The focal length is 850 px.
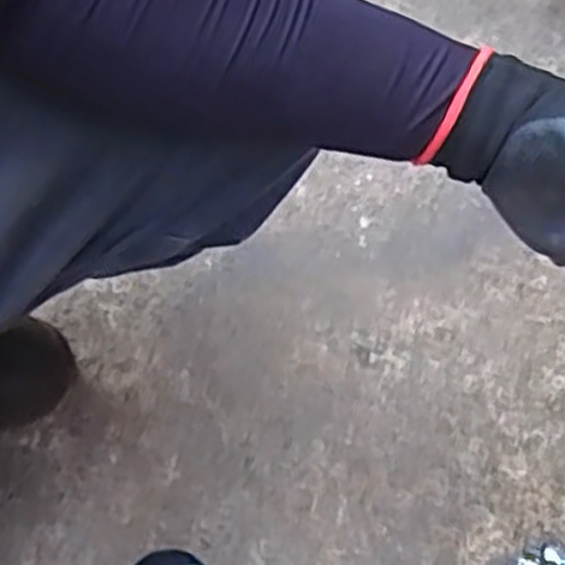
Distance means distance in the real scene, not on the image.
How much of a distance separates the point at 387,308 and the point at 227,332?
136 mm

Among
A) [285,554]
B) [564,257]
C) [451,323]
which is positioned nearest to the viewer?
[564,257]

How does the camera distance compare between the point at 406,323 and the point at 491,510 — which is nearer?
the point at 491,510

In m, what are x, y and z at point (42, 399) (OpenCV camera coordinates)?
(-0.182, 0.089, 0.656)

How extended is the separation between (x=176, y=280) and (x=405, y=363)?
0.208 m

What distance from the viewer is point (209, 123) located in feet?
1.299

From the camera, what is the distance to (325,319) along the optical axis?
71.4 centimetres

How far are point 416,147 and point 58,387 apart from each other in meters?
0.371

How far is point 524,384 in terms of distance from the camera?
2.247ft

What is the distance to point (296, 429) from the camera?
0.675 m

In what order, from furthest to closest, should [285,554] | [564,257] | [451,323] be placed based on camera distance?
[451,323] → [285,554] → [564,257]

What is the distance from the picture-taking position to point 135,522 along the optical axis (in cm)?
64.9

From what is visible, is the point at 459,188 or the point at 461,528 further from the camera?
the point at 459,188

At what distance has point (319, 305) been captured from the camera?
71.8 cm

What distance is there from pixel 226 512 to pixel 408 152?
0.350m

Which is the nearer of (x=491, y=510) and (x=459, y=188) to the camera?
(x=491, y=510)

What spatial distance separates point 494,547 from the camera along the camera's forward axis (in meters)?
0.629

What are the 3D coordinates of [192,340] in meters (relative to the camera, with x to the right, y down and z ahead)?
(-0.074, 0.048, 0.712)

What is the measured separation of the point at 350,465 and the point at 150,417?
163 millimetres

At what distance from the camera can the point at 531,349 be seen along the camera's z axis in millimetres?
699

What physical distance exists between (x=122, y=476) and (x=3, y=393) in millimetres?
111

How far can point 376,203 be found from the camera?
2.491 ft

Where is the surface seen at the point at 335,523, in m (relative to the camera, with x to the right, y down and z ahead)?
(0.040, 0.181, 0.641)
